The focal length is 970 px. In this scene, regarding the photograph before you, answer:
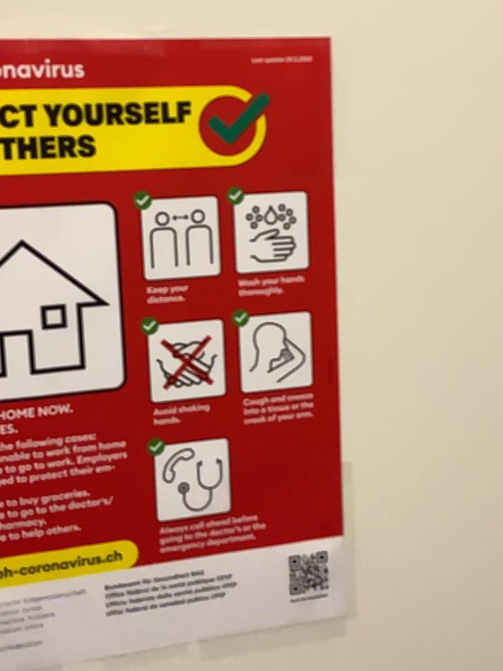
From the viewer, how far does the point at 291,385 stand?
2.26 feet

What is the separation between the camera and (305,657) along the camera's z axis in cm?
74

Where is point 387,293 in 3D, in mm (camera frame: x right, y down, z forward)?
(98, -30, 698)

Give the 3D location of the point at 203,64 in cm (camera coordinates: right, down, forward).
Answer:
(-3, -18, 64)

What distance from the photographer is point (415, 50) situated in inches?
26.3

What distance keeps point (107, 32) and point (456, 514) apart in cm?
43

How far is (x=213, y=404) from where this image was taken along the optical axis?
0.68m

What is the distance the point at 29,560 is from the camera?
26.3 inches

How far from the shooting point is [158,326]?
2.17 feet

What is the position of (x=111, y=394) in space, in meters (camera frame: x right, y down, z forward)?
(-0.09, 0.04, 0.66)

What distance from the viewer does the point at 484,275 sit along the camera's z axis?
72cm

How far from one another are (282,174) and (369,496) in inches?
9.7

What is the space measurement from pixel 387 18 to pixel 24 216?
28cm

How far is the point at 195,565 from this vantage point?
70 cm

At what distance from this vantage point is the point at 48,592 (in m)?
0.67
